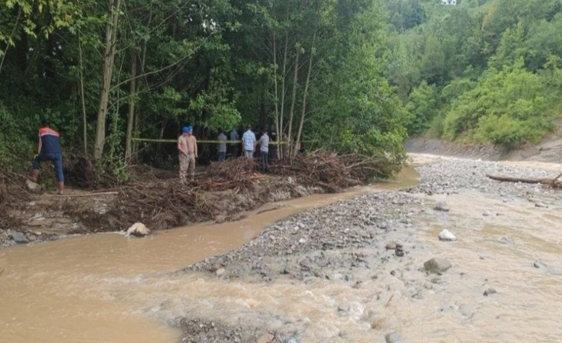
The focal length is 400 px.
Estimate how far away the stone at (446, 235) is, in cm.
813.3
